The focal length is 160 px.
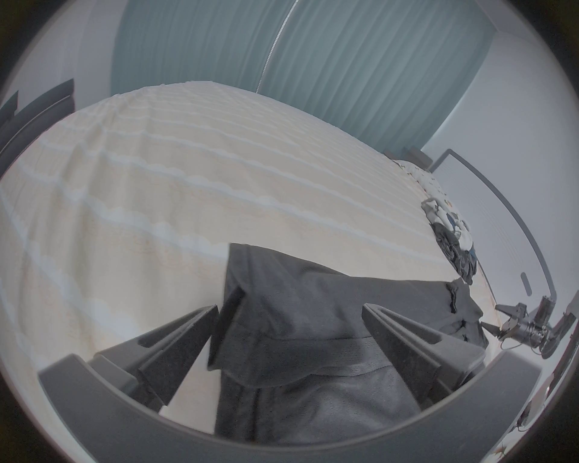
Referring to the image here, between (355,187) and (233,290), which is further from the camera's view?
(355,187)

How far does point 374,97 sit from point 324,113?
1.523 ft

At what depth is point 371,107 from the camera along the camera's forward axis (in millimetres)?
1020

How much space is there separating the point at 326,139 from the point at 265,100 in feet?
1.48

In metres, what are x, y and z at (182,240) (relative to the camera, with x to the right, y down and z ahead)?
(-0.084, 0.007, 0.110)

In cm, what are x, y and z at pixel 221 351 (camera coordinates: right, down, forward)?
(-4.3, 7.6, 7.9)

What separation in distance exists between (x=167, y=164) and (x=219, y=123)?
0.19m

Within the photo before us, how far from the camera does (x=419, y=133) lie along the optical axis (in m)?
1.14

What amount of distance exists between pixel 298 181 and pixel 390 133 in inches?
63.75

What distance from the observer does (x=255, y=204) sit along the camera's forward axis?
0.17 m

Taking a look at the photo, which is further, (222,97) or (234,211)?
(222,97)

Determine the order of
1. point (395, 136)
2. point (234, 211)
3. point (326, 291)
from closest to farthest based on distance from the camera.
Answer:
1. point (326, 291)
2. point (234, 211)
3. point (395, 136)

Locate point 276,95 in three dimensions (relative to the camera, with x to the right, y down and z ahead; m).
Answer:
(-0.101, -1.097, 1.006)

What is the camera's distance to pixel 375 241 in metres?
0.22

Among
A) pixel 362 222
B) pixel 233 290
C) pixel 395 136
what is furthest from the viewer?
pixel 395 136

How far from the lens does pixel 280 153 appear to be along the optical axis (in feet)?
0.91

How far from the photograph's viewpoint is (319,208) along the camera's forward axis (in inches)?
8.29

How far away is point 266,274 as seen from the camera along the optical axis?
118 millimetres

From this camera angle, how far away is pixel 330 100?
3.351 ft

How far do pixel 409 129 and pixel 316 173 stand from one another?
66.14 inches

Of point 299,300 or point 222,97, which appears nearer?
point 299,300

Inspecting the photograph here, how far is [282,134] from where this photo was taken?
1.157 feet

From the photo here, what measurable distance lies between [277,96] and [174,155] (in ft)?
4.31
